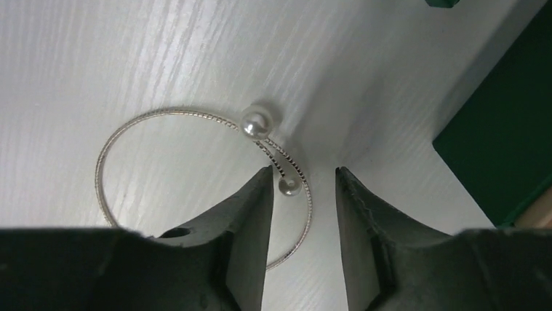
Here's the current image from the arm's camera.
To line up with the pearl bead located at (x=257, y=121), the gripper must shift left.
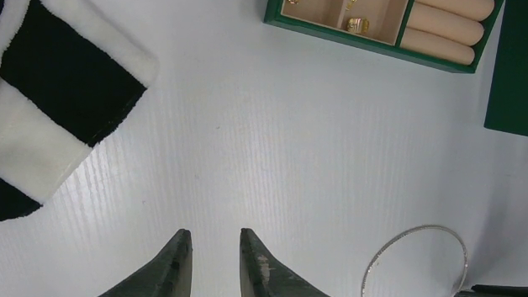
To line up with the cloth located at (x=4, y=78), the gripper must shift left.
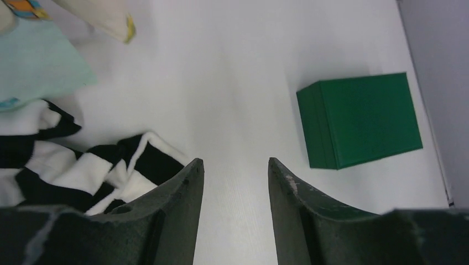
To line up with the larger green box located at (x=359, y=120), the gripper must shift right.
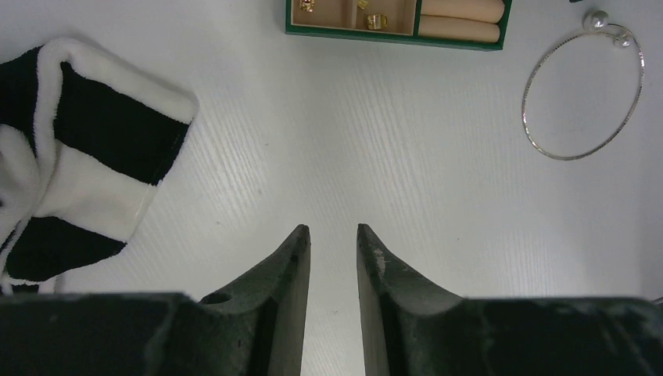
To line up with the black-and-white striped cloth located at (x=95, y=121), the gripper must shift left.
